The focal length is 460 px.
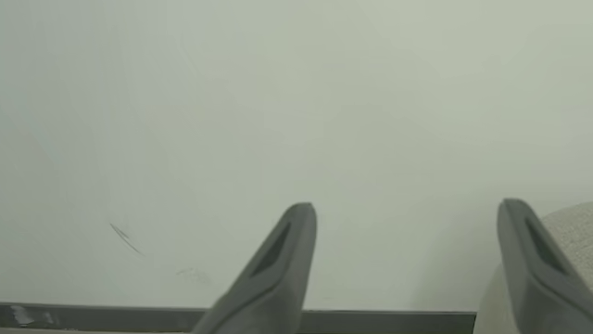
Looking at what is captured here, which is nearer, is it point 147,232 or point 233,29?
point 233,29

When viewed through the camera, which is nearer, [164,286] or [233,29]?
[233,29]

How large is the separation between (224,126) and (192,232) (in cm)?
17.1

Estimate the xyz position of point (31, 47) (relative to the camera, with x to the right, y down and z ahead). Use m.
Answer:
(-0.305, -0.135, 0.622)

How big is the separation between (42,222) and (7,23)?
26.7 centimetres

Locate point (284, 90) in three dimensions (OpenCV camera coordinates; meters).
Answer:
(-0.011, -0.089, 0.576)

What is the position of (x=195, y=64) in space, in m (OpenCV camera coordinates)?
(-0.113, -0.116, 0.588)

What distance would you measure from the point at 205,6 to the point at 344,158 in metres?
0.227

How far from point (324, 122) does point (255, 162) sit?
10.8 cm

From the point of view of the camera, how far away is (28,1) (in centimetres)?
60.2

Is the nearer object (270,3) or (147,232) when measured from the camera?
(270,3)

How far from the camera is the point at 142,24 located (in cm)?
58.4

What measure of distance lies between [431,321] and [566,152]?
32.5 centimetres

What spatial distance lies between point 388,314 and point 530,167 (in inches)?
12.23

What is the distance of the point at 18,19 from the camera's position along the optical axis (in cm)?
61.3

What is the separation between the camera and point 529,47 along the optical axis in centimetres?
49.5

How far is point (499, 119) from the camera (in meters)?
0.532

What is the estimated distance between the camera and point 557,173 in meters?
0.541

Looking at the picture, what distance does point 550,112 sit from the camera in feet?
1.691

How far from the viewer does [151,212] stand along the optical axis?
0.685 m

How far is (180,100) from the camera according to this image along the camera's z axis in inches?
23.99
